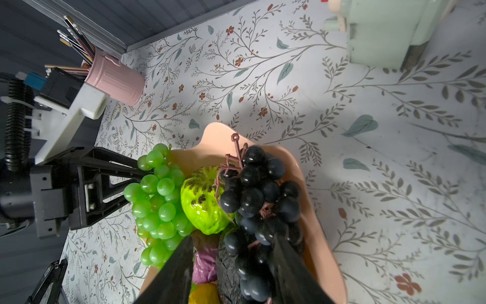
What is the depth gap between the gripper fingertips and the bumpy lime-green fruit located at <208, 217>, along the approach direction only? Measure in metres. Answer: Approx. 0.059 m.
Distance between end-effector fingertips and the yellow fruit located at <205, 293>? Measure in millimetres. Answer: The gap is 116 mm.
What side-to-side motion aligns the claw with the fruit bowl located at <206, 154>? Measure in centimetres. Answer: For the fruit bowl located at <206, 154>: 3.8 cm left.
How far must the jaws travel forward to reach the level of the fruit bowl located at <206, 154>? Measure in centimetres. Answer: 12.9 cm or so.
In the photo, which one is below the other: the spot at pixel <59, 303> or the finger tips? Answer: In the photo, the spot at pixel <59, 303> is below the finger tips.
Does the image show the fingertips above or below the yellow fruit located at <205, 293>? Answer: In the image, the fingertips are above the yellow fruit located at <205, 293>.
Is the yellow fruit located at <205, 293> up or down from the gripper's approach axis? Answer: To aim directly at the yellow fruit located at <205, 293>, the end effector must shift, in its own frame, down.
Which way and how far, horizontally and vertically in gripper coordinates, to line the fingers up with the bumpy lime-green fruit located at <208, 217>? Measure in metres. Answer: To center the bumpy lime-green fruit located at <208, 217> on the tool axis, the gripper moves 0.028 m left and 0.044 m down.
